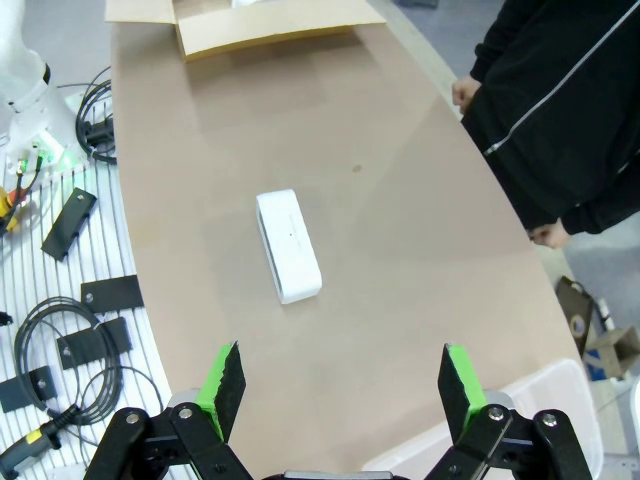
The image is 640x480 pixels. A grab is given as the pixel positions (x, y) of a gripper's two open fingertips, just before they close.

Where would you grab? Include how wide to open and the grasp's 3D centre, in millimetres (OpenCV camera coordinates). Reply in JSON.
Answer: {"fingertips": [[261, 253], [313, 240]], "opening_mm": 67, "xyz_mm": [-40, 0, 450]}

